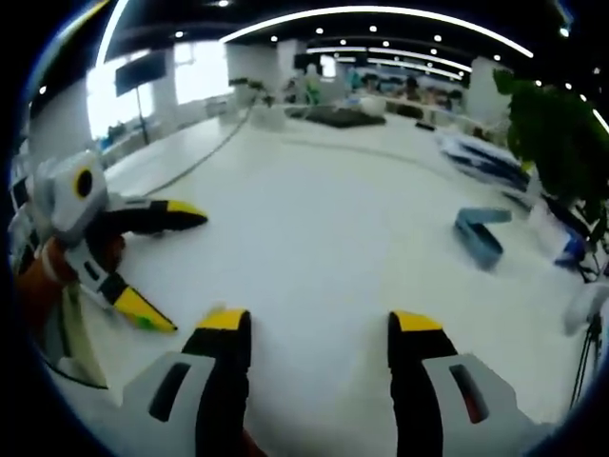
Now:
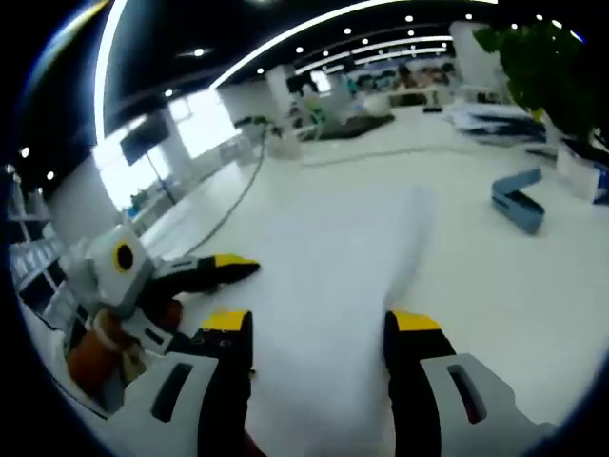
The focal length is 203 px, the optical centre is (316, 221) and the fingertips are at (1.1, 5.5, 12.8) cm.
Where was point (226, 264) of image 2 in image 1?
[177, 210]
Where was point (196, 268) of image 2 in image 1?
[147, 209]
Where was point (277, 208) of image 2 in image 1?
[243, 172]
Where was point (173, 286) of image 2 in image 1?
[122, 222]
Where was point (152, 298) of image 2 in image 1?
[99, 231]
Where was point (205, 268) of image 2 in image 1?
[155, 210]
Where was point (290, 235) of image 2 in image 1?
[248, 200]
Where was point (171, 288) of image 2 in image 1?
[120, 224]
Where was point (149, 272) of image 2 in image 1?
[103, 203]
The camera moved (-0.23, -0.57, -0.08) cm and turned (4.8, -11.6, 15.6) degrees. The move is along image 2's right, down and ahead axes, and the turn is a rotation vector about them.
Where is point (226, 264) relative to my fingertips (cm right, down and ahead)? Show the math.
In image 1: (177, 210)
Lens distortion: too large to triangulate
Depth by eye ≈ 19.5 cm
Right of the camera ≈ -9.5 cm
Down from the camera ≈ 4.5 cm
Offset = (right, down, depth) - fingertips = (-9.5, 4.5, 19.5) - (1.1, 5.5, 12.8) = (-10.6, -1.0, 6.7) cm
Between the fingers? no
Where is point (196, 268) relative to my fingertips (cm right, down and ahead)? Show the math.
In image 1: (147, 209)
Lens distortion: too large to triangulate
Depth by eye ≈ 18.4 cm
Right of the camera ≈ -12.8 cm
Down from the camera ≈ 5.0 cm
Offset = (right, down, depth) - fingertips = (-12.8, 5.0, 18.4) - (1.1, 5.5, 12.8) = (-13.9, -0.5, 5.6) cm
Between the fingers? no
